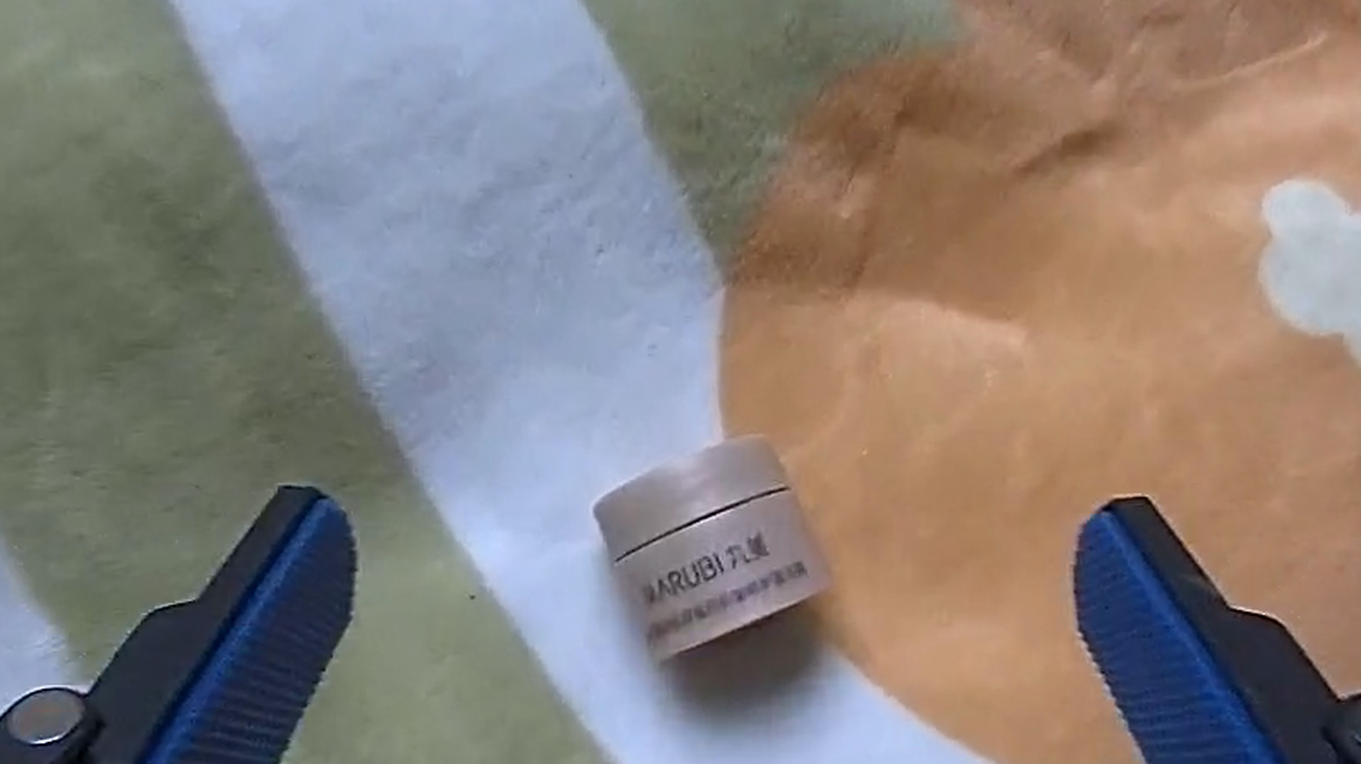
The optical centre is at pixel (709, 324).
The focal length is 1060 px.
### camera frame is x forward, y right, z up. where is the small beige cosmetic jar, in mm?
[157, -1, -51]

